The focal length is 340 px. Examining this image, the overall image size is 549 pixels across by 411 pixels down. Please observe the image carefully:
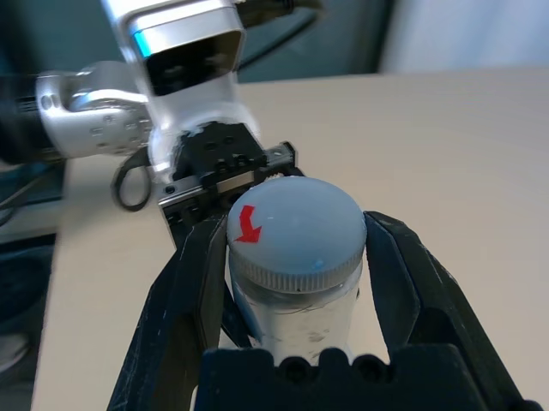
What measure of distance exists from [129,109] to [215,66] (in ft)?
0.320

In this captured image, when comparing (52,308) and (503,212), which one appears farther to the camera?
(503,212)

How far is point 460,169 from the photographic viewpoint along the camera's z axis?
506 millimetres

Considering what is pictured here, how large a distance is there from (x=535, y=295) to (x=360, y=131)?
0.348m

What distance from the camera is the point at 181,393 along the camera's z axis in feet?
0.241

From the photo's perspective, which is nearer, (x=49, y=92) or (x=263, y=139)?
(x=49, y=92)

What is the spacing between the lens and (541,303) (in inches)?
13.05

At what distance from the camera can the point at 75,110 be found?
0.219 metres

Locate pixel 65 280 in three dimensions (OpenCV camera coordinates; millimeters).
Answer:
(-198, 73, 325)

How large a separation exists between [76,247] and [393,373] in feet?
1.235

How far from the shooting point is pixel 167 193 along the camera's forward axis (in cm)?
17.6

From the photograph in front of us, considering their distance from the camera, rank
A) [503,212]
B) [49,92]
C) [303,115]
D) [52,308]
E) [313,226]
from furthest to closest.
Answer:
[303,115] → [503,212] → [52,308] → [49,92] → [313,226]

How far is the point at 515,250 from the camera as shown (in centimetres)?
38.5

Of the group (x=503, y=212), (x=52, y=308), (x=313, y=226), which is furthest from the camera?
(x=503, y=212)

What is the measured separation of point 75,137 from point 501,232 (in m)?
0.458

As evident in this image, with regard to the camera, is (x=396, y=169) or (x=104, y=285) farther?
(x=396, y=169)

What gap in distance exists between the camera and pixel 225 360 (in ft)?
0.204

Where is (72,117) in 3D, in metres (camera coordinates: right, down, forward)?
(-0.129, -0.058, 0.220)

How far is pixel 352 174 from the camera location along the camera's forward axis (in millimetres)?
486

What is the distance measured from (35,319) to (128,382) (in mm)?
1224

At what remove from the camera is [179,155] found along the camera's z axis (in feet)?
0.622

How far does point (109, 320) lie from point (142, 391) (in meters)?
0.272

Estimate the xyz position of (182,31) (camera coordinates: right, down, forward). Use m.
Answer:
(-0.035, -0.069, 0.133)
